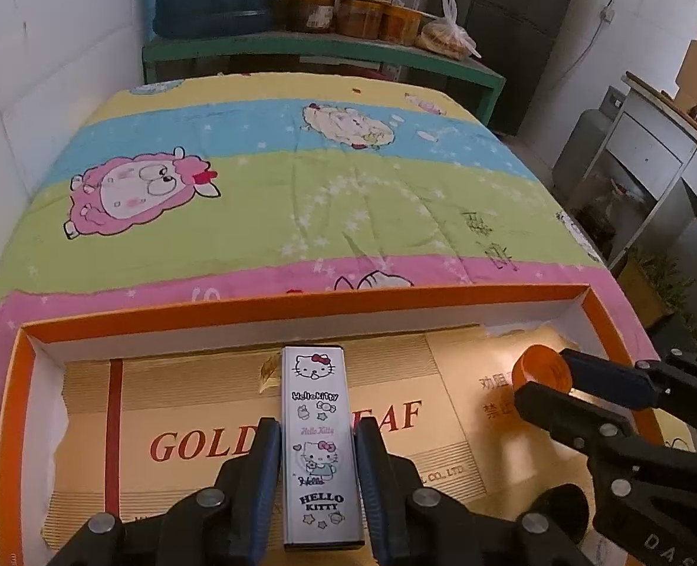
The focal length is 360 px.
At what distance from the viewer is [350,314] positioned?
15.5 cm

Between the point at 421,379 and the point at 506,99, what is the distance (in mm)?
2083

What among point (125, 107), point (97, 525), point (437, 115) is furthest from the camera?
point (437, 115)

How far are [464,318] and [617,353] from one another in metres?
0.102

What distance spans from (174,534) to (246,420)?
0.258 ft

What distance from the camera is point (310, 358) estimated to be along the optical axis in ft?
0.447

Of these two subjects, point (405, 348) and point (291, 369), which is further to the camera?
point (405, 348)

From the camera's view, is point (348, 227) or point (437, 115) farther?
point (437, 115)

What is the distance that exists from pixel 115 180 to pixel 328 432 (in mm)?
242

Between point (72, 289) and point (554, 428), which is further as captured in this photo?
point (72, 289)

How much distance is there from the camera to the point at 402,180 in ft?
0.923

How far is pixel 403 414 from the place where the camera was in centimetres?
14.6

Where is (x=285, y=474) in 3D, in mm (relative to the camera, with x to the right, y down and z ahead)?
(-20, 61, 102)

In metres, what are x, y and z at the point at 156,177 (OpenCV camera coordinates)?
(-0.139, -0.083, 0.235)

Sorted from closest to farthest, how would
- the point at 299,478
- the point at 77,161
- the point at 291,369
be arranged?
1. the point at 299,478
2. the point at 291,369
3. the point at 77,161

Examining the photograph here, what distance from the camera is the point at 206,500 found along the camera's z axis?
0.067 meters

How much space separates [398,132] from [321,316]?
0.877ft

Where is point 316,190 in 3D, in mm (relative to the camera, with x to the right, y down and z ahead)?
(-21, -65, 247)

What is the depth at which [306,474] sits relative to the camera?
0.340 feet

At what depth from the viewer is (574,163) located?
1341mm

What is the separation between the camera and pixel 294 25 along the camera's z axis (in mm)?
643

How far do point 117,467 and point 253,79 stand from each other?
17.74 inches

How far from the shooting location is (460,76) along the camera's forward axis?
731mm
